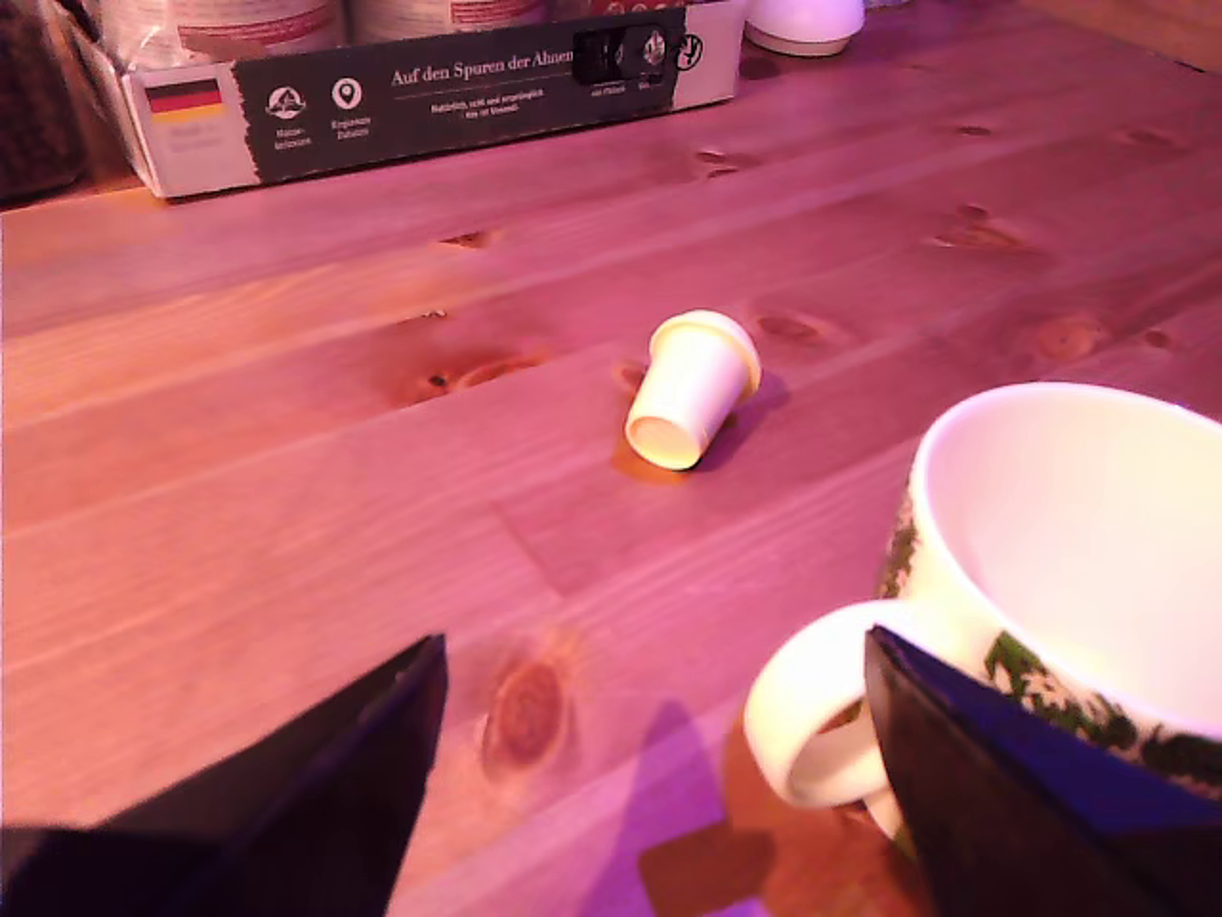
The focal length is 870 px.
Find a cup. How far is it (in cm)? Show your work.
Pixel: (707, 371)
Endpoints: (634, 447), (736, 324)
Size in the image = √((736 - 634)² + (447 - 324)²) = 160 px
Actual size ≈ 5.0 cm
Depth = focal length · actual size / size in the image = 870 · 5.0 / 160 = 27.2 cm
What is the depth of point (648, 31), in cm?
43.3
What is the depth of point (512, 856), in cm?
18.1
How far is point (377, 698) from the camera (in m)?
0.11
